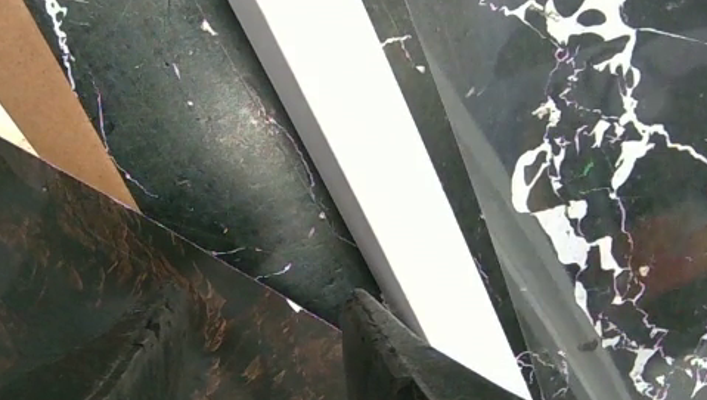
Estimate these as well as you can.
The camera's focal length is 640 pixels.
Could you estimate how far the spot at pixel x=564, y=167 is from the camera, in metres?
Looks like 0.208 metres.
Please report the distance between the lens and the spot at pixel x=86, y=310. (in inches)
It's about 6.0 inches away.
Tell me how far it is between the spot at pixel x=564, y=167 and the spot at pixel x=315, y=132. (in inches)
roughly 3.7 inches
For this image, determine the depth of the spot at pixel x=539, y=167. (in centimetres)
Somewhere near 20.4 centimetres.
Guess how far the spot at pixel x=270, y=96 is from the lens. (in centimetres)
Estimated at 16.2 centimetres.
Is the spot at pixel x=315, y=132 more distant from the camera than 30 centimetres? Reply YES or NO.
NO
